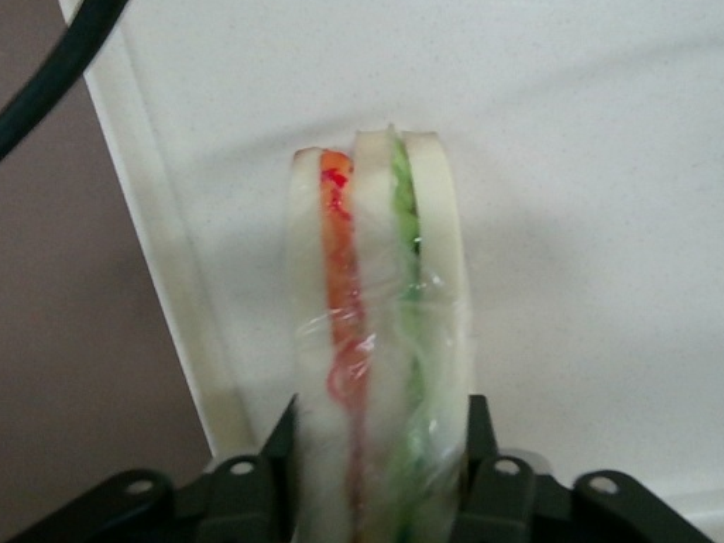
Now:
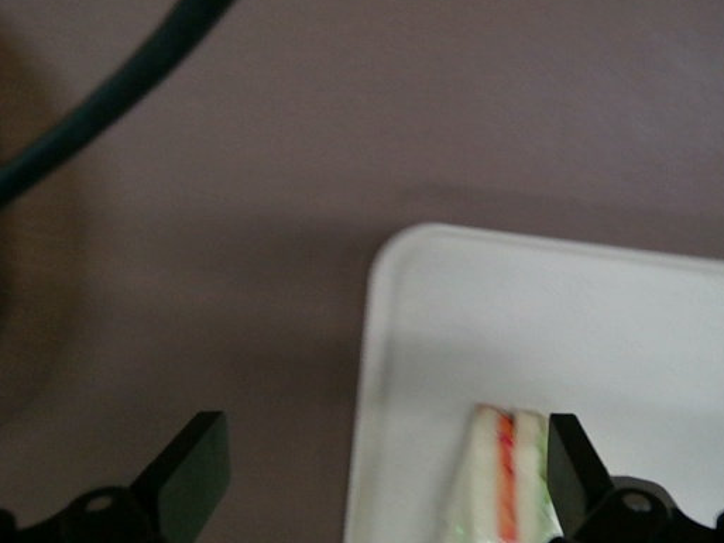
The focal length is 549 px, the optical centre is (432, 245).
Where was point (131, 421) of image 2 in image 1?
out of view
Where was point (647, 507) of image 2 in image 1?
on the gripper
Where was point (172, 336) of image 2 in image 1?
out of view
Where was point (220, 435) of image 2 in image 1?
on the gripper
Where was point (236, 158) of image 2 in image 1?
out of view
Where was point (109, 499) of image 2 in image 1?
on the gripper
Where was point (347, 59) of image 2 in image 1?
out of view
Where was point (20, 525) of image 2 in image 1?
on the gripper
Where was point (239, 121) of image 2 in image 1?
out of view
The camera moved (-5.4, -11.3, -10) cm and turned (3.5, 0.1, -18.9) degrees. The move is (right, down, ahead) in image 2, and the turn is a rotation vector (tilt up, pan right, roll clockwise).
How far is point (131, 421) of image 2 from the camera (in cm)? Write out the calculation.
Same point in image 1: out of view, so can't triangulate
Depth by eye ~ 32.0 cm
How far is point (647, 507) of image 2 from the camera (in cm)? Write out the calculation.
Same point in image 1: it moves with the camera, so can't triangulate
Depth by eye ~ 10.2 cm
